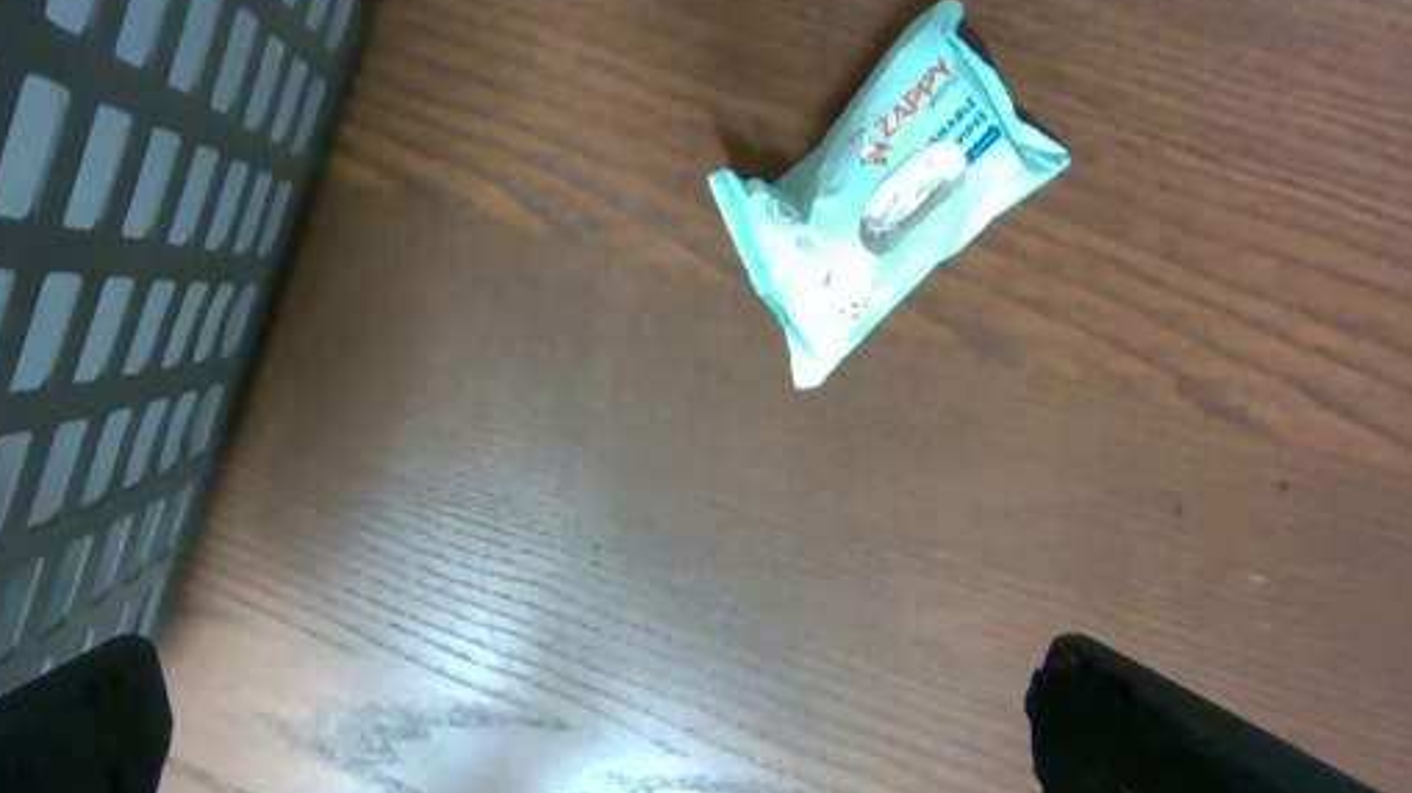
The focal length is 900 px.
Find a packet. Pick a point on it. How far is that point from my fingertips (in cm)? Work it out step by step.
Where the fingertips would meet: pixel (582, 690), depth ≈ 9.5 cm
Packet: pixel (936, 156), depth ≈ 29.7 cm
Forward = object depth − fingertip depth = 29.7 − 9.5 = 20.2 cm
Right of the fingertips ≈ 11.5 cm
Down from the fingertips ≈ -10.5 cm
Distance = √(forward² + right² + down²) = √(20.2² + 11.5² + (-10.5)²) = 25.5 cm
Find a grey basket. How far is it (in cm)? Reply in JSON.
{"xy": [23, 54], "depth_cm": 15.6}
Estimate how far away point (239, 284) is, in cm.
31.0
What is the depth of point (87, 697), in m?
0.085
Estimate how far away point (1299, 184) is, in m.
0.325
